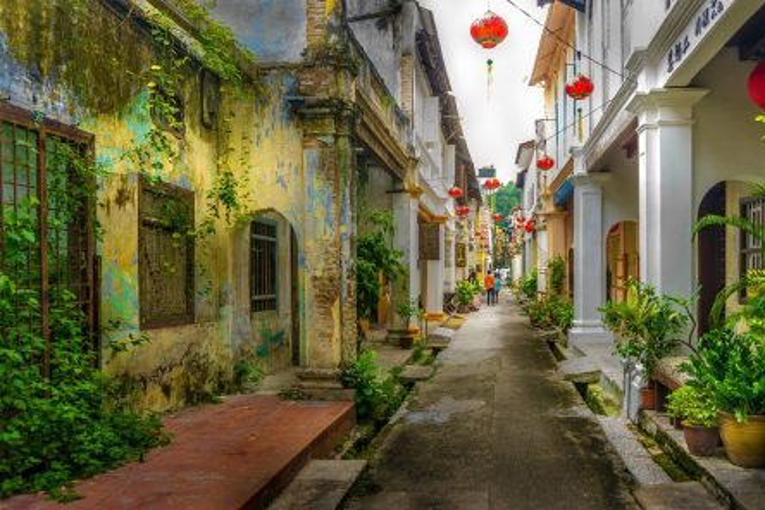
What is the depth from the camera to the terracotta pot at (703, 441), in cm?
548.0
